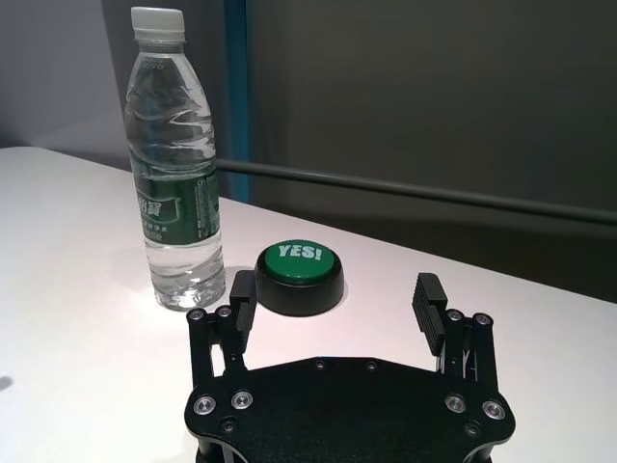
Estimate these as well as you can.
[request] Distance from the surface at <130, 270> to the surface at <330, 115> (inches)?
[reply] 23.3 inches.
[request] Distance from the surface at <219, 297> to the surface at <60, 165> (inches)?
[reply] 19.4 inches.
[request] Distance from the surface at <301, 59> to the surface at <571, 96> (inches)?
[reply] 20.5 inches.
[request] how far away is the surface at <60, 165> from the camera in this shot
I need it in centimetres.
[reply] 63.9 centimetres.
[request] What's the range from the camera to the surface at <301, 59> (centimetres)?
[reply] 80.4 centimetres.
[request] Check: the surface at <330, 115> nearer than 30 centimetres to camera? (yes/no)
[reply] No.
